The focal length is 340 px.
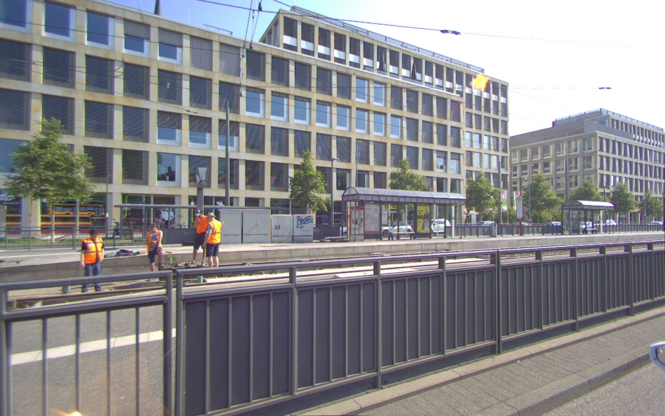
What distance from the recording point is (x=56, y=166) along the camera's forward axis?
2274 centimetres

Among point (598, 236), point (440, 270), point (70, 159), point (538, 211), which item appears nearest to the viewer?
point (440, 270)

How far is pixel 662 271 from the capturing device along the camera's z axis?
17.6 ft

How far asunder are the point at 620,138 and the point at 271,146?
82827mm

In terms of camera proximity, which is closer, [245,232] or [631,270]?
[631,270]

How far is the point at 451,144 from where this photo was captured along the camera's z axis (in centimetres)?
5024

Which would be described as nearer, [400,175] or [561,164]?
[400,175]

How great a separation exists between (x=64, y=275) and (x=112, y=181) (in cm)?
2250

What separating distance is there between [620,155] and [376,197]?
277 feet

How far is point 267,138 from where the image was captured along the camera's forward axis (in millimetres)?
36283

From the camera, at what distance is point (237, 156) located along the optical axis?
34.9 metres

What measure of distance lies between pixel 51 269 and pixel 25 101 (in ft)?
82.6

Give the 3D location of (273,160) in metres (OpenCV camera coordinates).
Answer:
(-6.65, -5.21, 36.88)

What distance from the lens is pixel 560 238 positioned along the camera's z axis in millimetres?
23688

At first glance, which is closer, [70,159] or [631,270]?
[631,270]

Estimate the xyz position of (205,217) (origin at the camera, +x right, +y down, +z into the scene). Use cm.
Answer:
(-379, 20, 999)

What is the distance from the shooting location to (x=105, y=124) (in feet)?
96.6

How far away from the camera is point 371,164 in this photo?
141ft

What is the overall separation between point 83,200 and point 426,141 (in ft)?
131

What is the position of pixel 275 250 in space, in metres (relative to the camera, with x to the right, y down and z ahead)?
(-2.36, 1.51, 13.38)

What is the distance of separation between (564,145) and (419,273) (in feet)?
283

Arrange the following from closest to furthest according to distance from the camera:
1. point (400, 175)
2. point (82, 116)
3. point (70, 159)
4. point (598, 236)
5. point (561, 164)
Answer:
point (70, 159)
point (598, 236)
point (82, 116)
point (400, 175)
point (561, 164)

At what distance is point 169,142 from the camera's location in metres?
31.7
